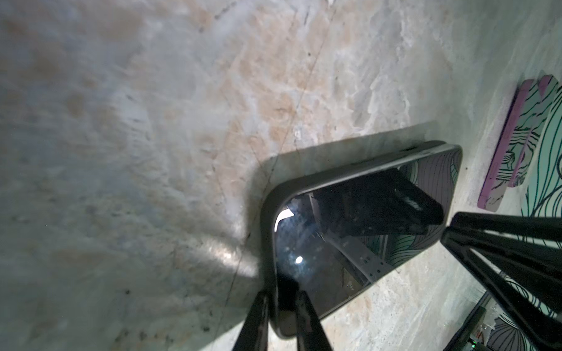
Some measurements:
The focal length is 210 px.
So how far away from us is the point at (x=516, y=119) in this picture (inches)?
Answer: Depth: 9.4 in.
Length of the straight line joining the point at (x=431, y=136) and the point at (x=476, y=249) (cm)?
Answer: They're about 7.5 cm apart.
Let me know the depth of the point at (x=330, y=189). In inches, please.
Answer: Roughly 3.5 in from the viewpoint.
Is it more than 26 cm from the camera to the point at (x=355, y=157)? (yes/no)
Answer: no
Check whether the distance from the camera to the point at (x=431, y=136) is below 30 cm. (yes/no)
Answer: yes
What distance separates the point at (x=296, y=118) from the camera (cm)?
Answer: About 8.7 cm from the camera.
